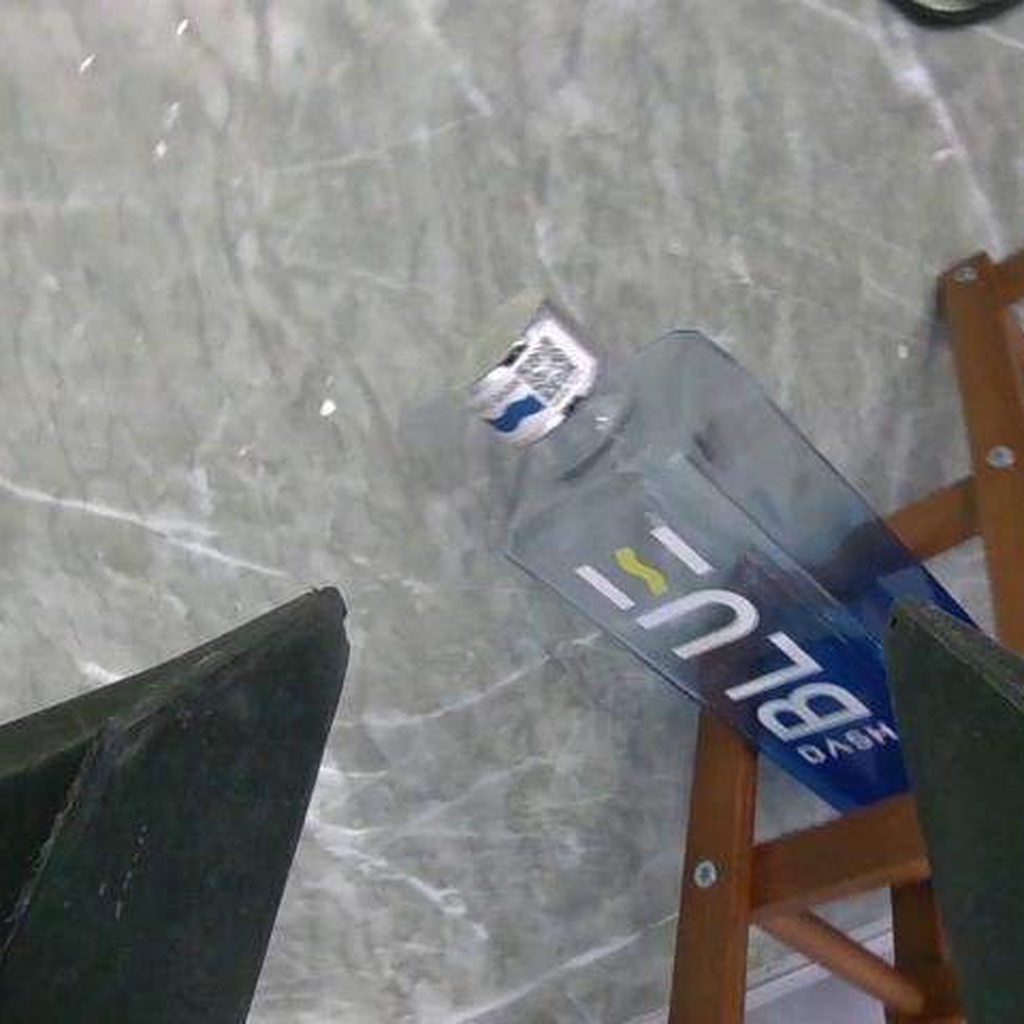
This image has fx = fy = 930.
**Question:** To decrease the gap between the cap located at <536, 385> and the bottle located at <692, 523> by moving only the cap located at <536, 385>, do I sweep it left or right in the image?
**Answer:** right

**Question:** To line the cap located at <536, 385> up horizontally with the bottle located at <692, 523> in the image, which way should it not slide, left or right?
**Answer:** left

